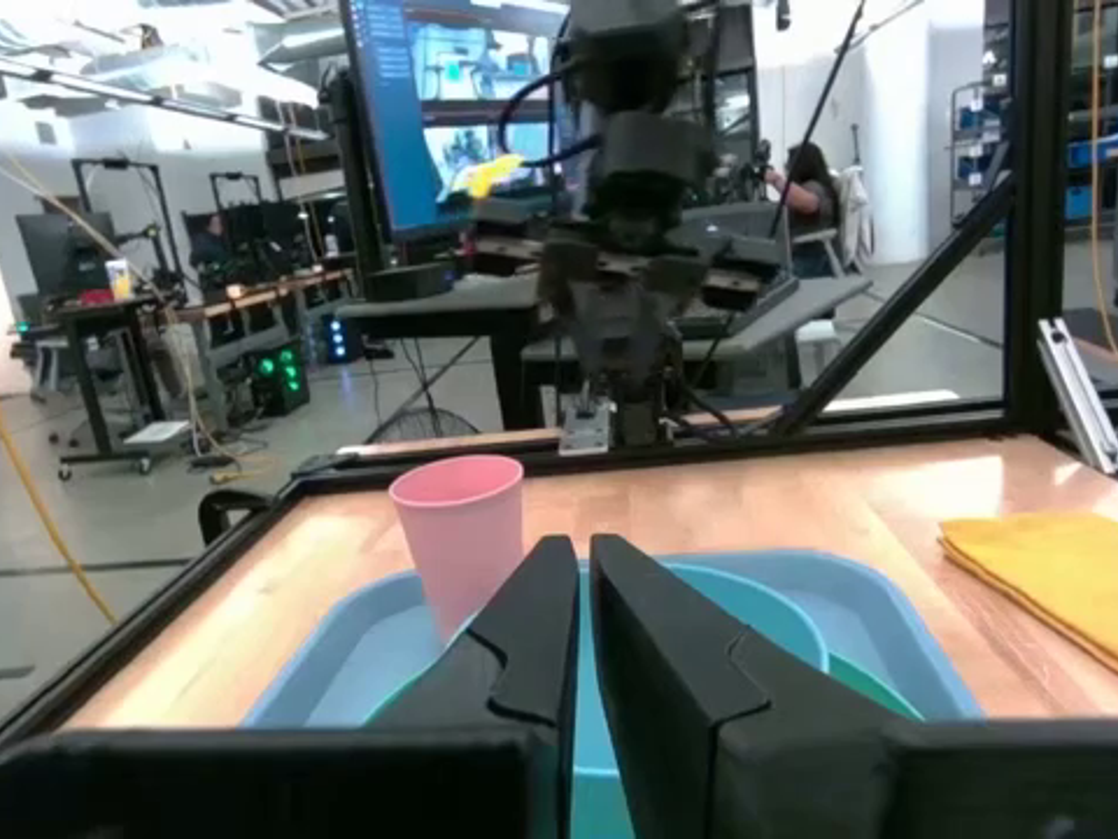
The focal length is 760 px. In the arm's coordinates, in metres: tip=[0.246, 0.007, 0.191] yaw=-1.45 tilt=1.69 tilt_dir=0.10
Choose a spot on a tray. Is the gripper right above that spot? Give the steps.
Tray: pixel (369, 649)
Going straight down, the gripper lands: below the picture
Error right in the picture ≈ -0.128 m
Error up in the picture ≈ 0.365 m
Picture right, in the arm's axes = (cos(yaw), sin(yaw)) = (cos(-1.45), sin(-1.45)) = (0.121, -0.993)
Picture up, in the arm's axes = (-sin(yaw), cos(yaw)) = (0.993, 0.121)
Move = error right × picture right + error up × picture up = -0.128 × (0.121, -0.993) + 0.365 × (0.993, 0.121) = (0.347, 0.171) m
Goal = tip + move = (0.246, 0.007) + (0.347, 0.171) = (0.593, 0.178) m
Distance to move = √(0.347² + 0.171²) = 0.387 m
Lined up (within 0.02 m)? 0.387 ≥ 0.02, so no
